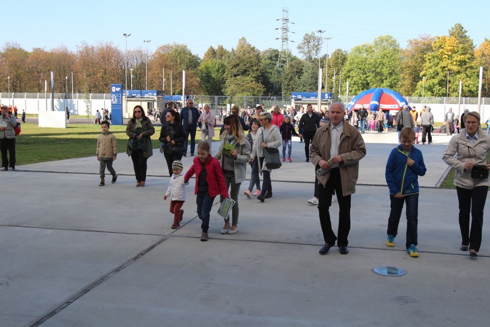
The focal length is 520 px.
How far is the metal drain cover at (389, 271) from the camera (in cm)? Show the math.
Edge pixels: (373, 271), (406, 271)
Real size ≈ 35.4 cm
Apparent size = 406 - 373 = 33 px
Depth = focal length · real size / apparent size = 520 · 35.4 / 33 = 557.8 cm
